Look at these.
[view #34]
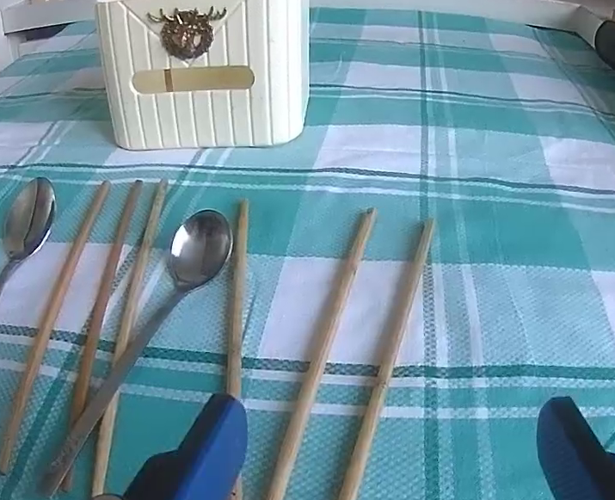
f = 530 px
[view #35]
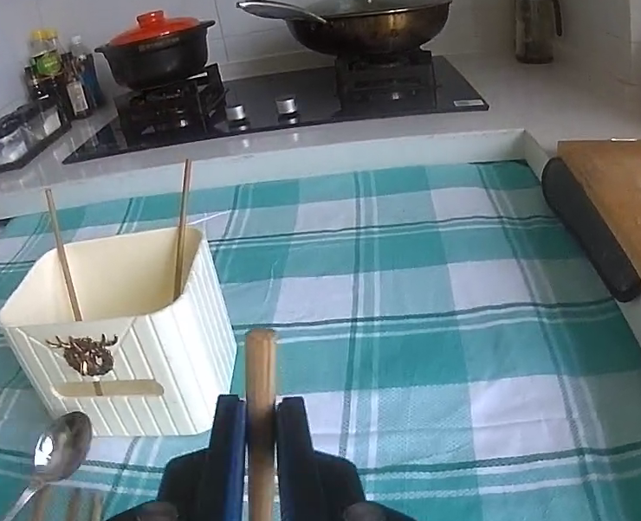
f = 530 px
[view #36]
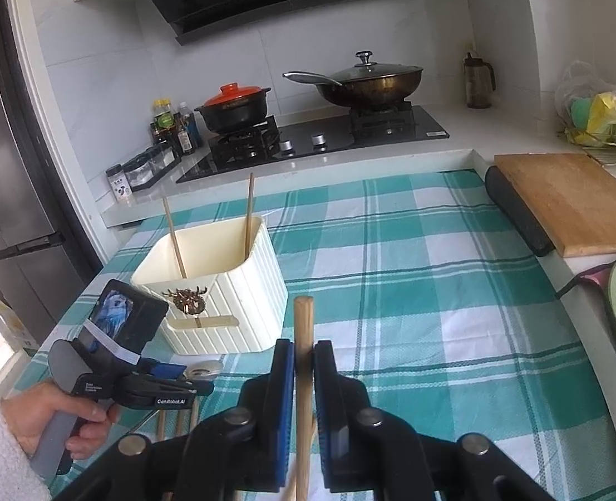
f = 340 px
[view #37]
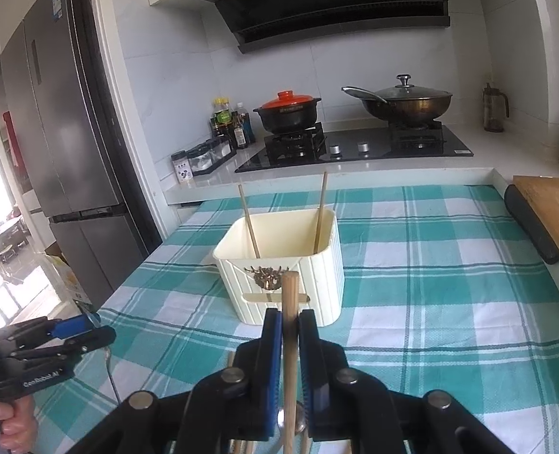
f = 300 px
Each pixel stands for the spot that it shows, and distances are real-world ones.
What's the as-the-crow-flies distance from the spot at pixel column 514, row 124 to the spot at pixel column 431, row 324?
0.94m
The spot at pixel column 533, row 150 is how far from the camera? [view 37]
0.66m
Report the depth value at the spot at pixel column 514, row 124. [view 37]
0.79m
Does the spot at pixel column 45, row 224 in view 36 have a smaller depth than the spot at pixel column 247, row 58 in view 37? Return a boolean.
true
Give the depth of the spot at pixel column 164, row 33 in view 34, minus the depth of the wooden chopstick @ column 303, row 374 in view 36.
0.24m
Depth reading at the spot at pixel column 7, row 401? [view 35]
0.46m
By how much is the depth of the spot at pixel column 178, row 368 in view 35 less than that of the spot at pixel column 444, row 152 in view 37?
0.39m
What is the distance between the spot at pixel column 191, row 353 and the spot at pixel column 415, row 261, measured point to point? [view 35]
0.29m
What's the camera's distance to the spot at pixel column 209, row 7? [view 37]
1.11m
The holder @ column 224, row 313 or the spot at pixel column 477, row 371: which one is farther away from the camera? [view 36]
the holder @ column 224, row 313
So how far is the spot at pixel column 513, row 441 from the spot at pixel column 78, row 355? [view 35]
0.33m
